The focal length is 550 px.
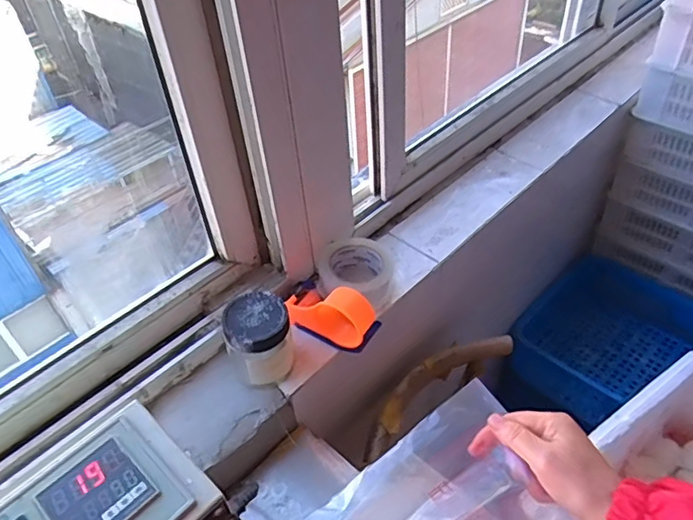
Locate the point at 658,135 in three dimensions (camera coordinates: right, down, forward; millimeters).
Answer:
(716, -285, 1268)

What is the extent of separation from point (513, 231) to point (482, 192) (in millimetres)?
548

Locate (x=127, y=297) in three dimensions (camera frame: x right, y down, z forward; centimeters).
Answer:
(-28.6, 4.9, 72.2)

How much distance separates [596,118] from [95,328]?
1.110 m

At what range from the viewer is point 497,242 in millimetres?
1544

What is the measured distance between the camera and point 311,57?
0.667 meters

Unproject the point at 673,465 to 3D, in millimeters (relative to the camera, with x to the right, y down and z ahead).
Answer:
(512, 323, 867)

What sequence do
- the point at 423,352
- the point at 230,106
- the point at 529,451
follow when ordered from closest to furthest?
the point at 529,451
the point at 230,106
the point at 423,352

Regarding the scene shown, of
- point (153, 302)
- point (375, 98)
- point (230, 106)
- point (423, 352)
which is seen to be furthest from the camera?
point (423, 352)

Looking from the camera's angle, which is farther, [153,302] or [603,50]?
[603,50]

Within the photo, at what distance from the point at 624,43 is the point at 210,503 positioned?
1545 millimetres

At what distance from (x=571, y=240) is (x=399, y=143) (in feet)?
2.695

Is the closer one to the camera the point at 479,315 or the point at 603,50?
the point at 603,50

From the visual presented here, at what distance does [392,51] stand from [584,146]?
79.8 centimetres

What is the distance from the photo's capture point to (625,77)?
53.41 inches

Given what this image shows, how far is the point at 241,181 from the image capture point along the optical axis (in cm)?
75.9

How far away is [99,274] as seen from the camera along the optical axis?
0.687 meters

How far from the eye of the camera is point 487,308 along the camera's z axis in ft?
5.176

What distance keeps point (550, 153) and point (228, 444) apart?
83.3cm

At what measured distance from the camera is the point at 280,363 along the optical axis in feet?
2.468

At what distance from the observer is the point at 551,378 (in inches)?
52.78

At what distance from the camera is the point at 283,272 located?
84.7 cm
